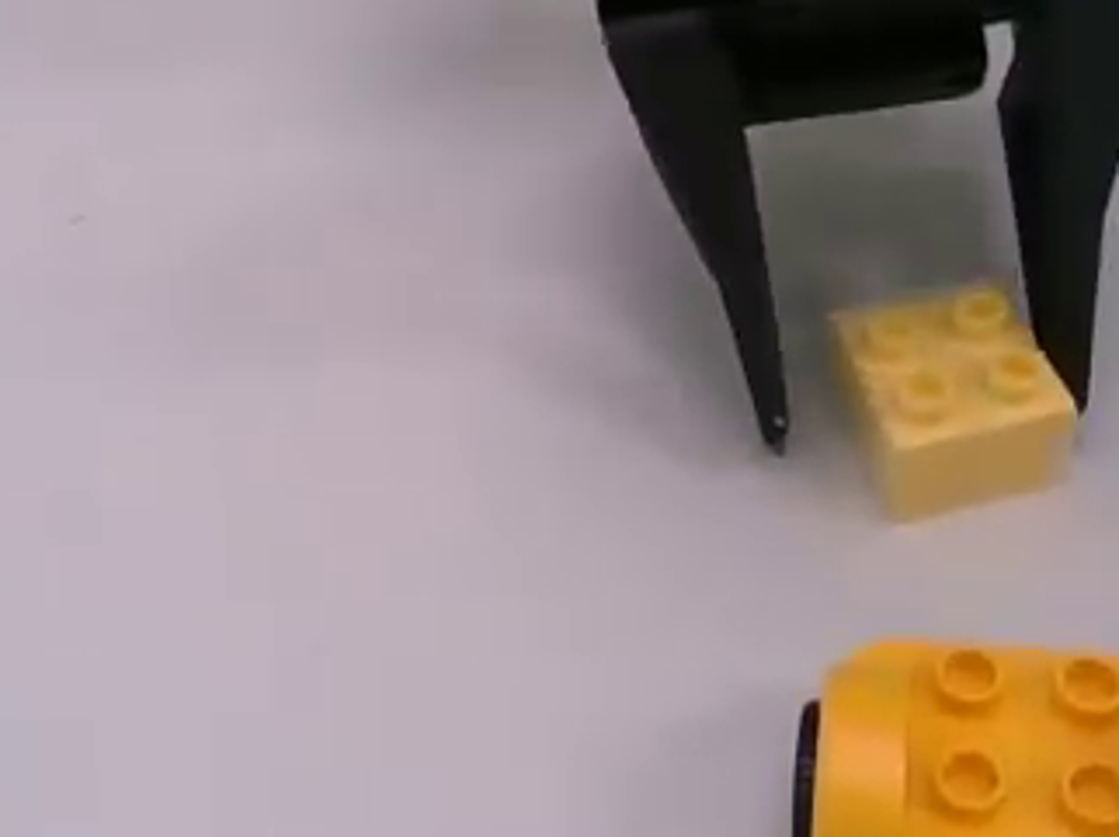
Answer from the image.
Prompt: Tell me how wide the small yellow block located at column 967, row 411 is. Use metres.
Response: 0.034 m.

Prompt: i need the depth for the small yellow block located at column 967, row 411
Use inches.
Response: 9.1 in.

